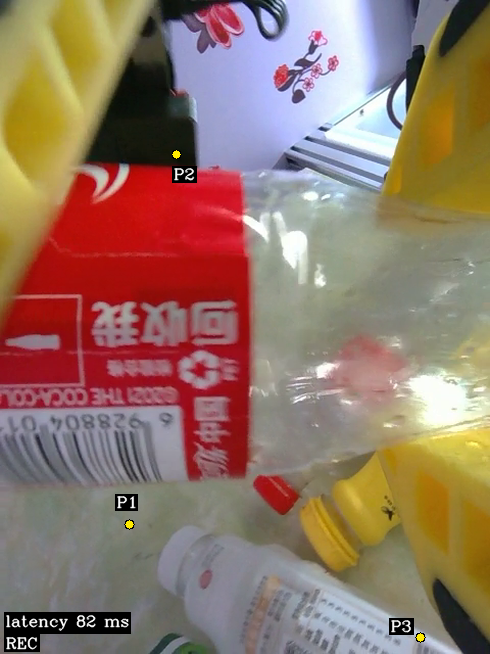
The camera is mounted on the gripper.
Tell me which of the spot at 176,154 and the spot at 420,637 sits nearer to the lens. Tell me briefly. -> The nearer one is the spot at 176,154.
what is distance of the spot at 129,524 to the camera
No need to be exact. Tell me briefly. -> 334 millimeters from the camera.
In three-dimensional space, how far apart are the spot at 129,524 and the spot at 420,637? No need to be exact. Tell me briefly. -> approx 236 millimeters
